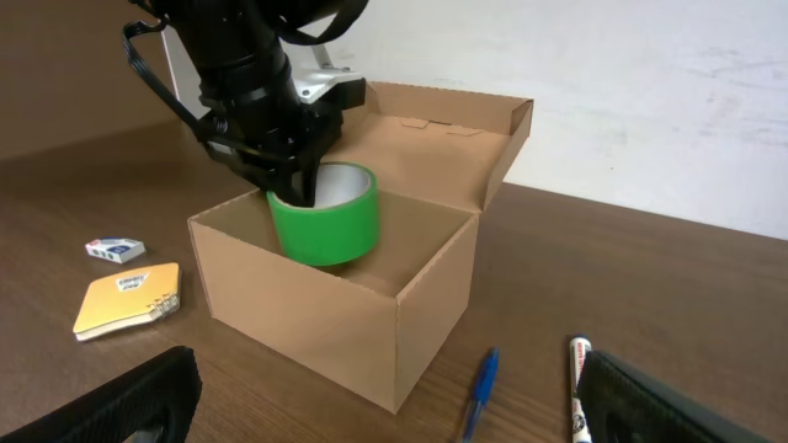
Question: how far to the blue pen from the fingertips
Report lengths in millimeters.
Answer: The fingertips are 227 mm from the blue pen.

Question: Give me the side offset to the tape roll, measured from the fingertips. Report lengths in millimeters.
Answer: That's 48 mm to the left.

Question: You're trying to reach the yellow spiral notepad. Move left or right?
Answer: Left, as far as I can tell.

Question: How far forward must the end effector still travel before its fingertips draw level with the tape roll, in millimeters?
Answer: Close to 201 mm.

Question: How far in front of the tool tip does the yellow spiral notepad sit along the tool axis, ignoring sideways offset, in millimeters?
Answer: Looks like 228 mm.

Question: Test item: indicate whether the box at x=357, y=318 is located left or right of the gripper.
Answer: My answer: left.

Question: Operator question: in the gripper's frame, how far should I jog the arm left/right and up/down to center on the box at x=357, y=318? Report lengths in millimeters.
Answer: Shift 21 mm to the left and 87 mm down.

